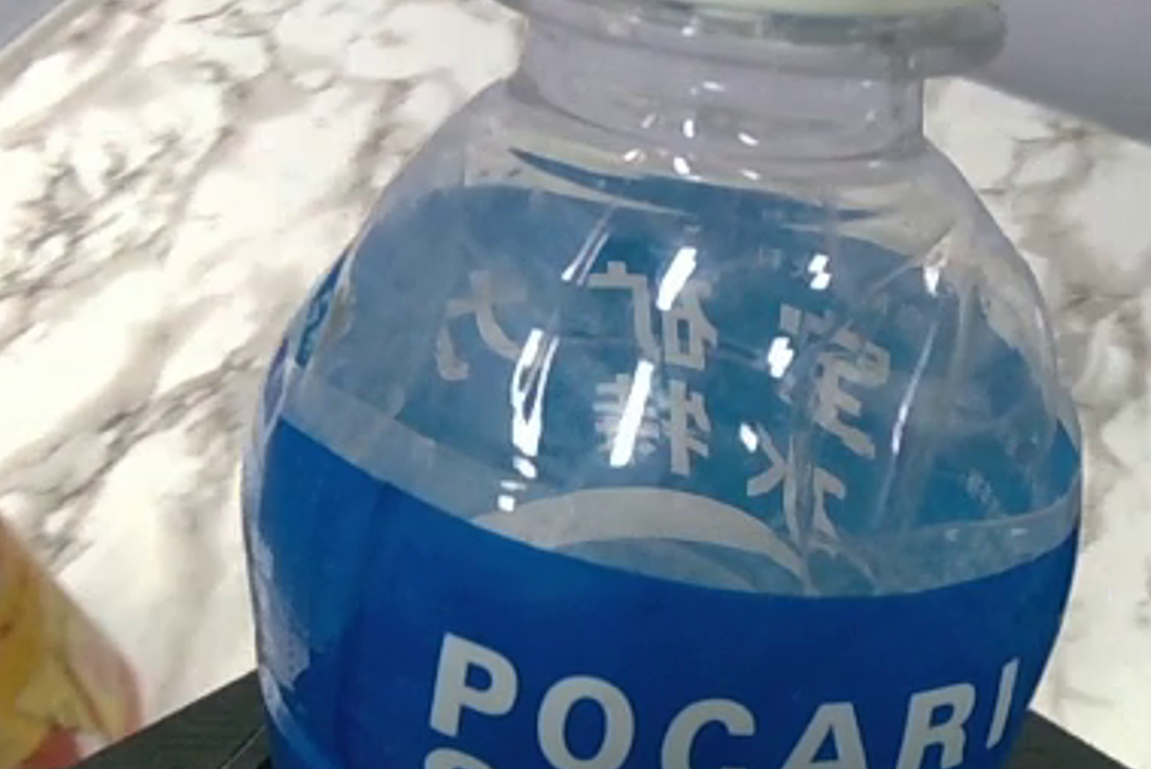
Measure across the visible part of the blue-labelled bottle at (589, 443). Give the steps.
Physical size ≈ 5.4 cm
Edges: (253, 443), (1076, 443)
Size in the image = 1076 - 253 = 823 px
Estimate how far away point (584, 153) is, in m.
0.072
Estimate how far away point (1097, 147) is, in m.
0.688
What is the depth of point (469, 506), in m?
0.063
